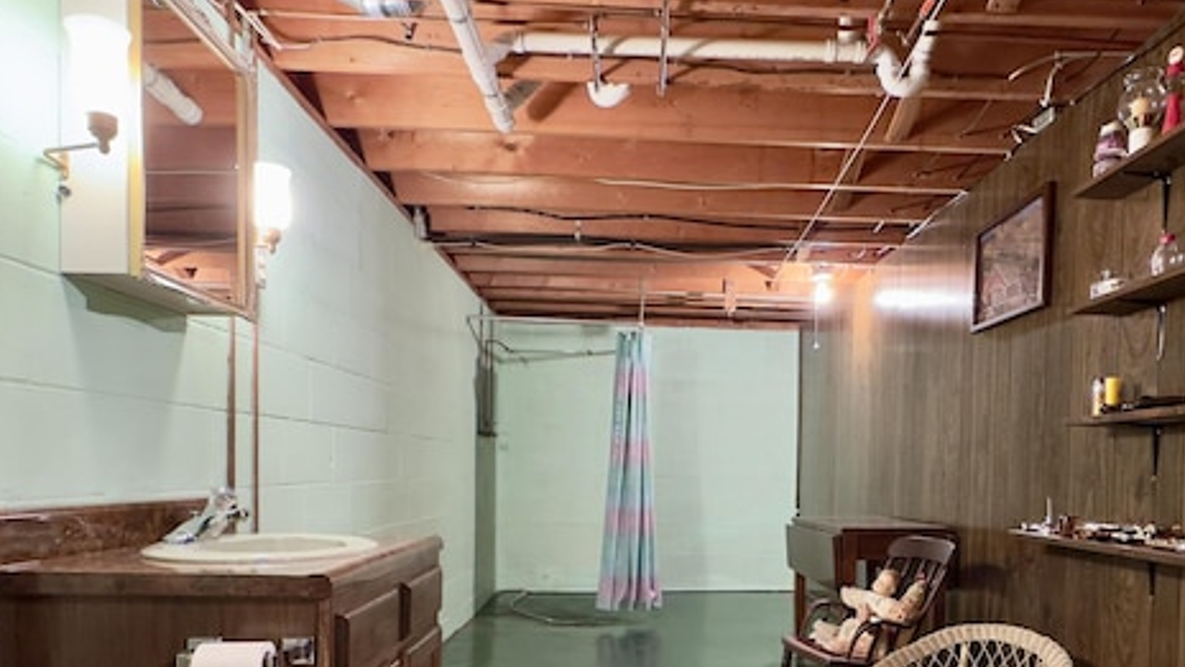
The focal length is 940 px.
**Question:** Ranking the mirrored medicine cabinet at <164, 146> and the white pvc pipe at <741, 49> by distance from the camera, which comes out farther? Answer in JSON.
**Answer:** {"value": "white pvc pipe"}

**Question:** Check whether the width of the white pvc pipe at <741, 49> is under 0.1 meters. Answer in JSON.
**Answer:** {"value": true}

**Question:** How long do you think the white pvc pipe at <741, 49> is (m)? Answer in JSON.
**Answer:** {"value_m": 1.08}

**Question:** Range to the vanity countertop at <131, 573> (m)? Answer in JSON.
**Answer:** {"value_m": 1.46}

